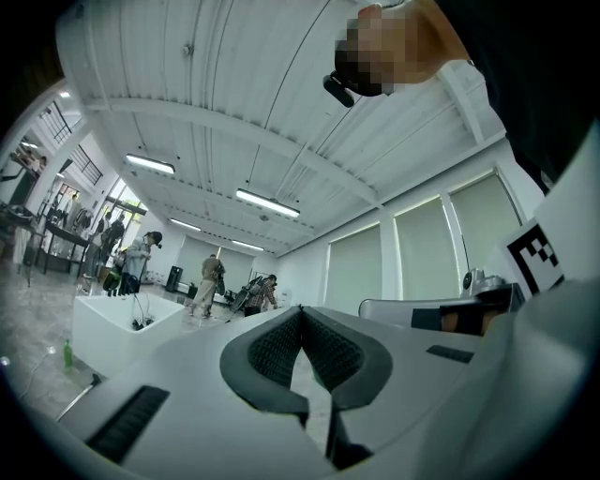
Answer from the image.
Input: How far apart are the spot at pixel 211,202 and the spot at pixel 210,185 in real space, point to point (m)? Round it.
Output: Close to 0.4 m.
Input: For this photo, is the spot at pixel 365,237 or the spot at pixel 333,275 closer to the camera?
Output: The spot at pixel 365,237 is closer to the camera.
Input: distance from camera to the spot at pixel 210,185 (m)? Round it.
Output: It's about 2.7 m away.
Input: Report the point-to-point distance between the spot at pixel 394,205 and the spot at pixel 333,196. (Unit: m) Round it.
Output: Roughly 1.1 m.
Input: What's the depth of the spot at pixel 394,205 in this frame (m)? Round it.
Output: About 2.1 m from the camera.
